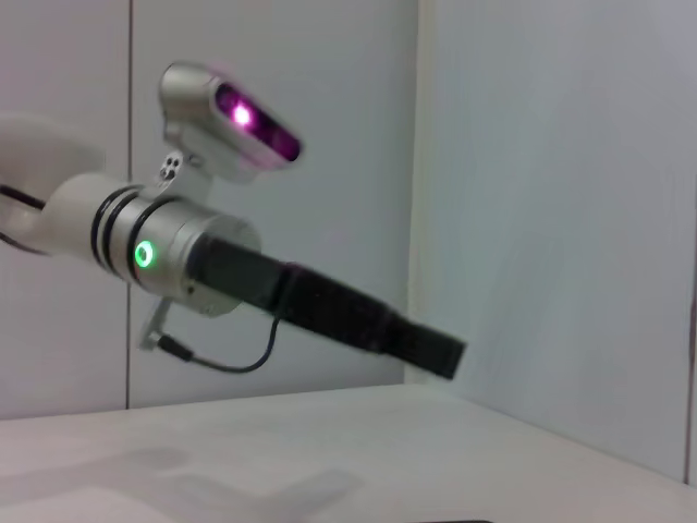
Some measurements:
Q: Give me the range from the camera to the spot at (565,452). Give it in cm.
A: 64.3 cm.
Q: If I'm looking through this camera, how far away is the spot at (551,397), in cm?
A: 69.2 cm.
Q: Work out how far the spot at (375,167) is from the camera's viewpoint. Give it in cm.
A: 83.2 cm.
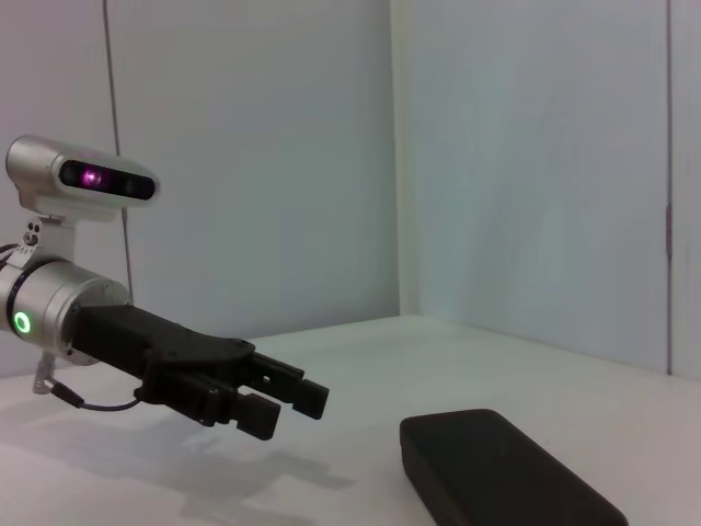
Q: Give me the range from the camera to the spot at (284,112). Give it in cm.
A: 80.0 cm.
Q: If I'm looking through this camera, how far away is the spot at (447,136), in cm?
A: 81.0 cm.
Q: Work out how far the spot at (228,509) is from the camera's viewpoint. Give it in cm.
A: 39.0 cm.
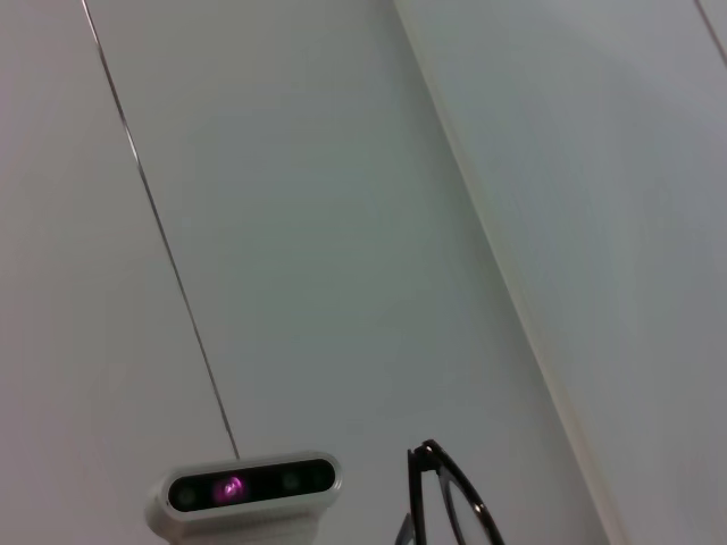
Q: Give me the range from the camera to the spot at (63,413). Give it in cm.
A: 66.5 cm.
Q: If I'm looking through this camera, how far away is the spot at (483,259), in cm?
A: 80.7 cm.
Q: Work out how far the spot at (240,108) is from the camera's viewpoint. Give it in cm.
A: 76.1 cm.
